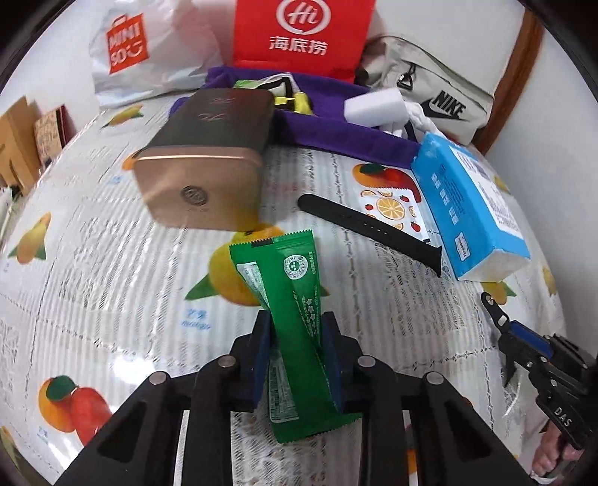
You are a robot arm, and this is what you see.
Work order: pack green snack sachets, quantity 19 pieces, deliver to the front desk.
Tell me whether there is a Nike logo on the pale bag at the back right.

Yes, there is.

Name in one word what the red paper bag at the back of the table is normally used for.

Carrying

Estimate, in the real 3D scene, the distance from the green foil sachet @ (295, 299) to pixel (464, 304). I need it in centimetres. Round it.

About 15 cm.

Guess how far the purple cloth @ (336, 126) is from the lens. I need it in centimetres. Round it.

Roughly 20 cm.

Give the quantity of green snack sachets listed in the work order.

19 pieces

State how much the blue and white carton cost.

The photo doesn't show what the carton cost, so I can't tell.

